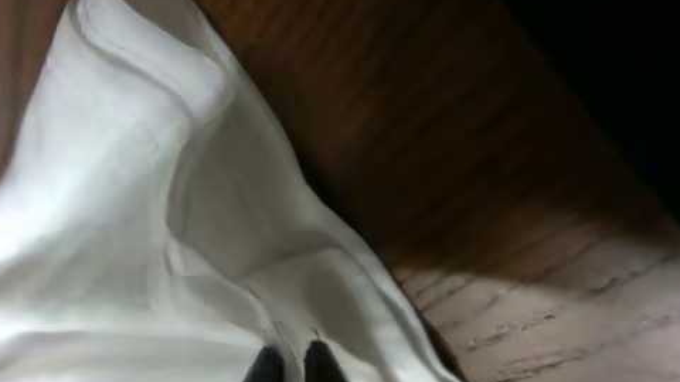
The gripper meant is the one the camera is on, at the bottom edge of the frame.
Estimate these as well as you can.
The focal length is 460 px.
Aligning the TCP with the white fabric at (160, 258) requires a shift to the left.
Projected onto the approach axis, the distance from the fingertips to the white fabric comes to 51 millimeters.
